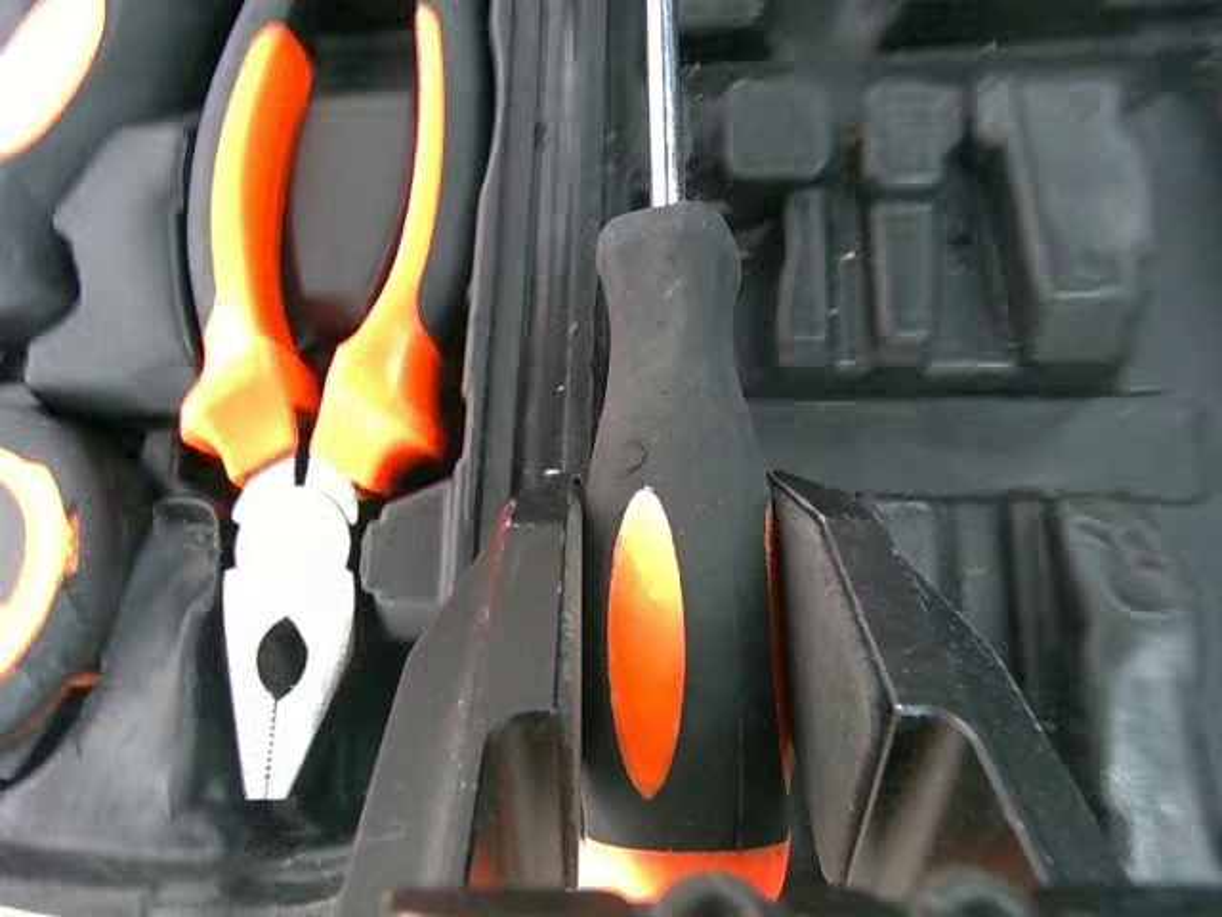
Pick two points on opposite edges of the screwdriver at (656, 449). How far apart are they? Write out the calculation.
Actual size: about 1.8 cm
Endpoints: (594, 449), (758, 449)
Apparent size = 758 - 594 = 164 px
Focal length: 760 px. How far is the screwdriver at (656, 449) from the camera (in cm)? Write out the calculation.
Distance from the camera = focal length * actual size / apparent size = 760 * 1.8 / 164 = 8.3 cm
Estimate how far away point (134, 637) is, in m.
0.117
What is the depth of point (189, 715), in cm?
11.3
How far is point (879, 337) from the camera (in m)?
0.119
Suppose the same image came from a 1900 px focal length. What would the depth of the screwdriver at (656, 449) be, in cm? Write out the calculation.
Distance from the camera = focal length * actual size / apparent size = 1900 * 1.8 / 164 = 20.9 cm
